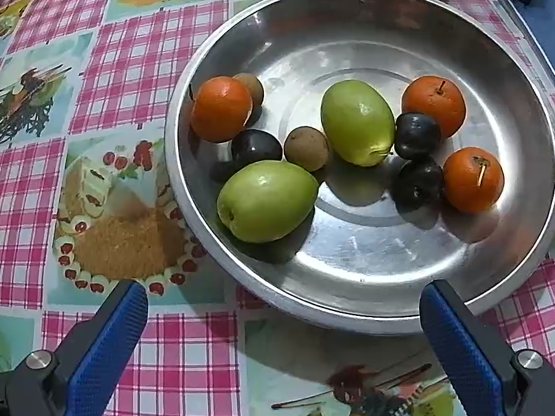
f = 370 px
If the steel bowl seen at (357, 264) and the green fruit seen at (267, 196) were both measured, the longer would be the steel bowl.
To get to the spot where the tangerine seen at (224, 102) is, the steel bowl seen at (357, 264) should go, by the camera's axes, 6.8 centimetres left, 8.3 centimetres up and 0.0 centimetres back.
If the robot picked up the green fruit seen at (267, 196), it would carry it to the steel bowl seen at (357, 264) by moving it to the right in the frame.
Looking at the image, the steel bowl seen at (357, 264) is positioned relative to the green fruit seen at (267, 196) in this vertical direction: down.
